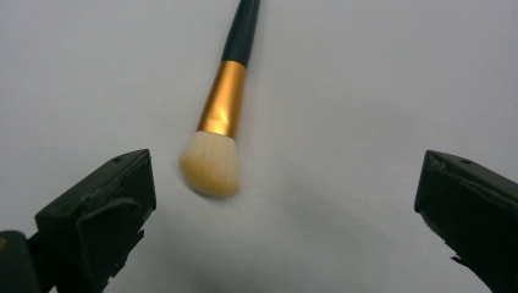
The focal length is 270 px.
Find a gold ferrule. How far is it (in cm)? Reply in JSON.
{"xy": [221, 109], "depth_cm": 14.8}
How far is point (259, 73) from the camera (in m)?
0.17
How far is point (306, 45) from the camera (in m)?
0.18
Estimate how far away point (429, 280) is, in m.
0.14
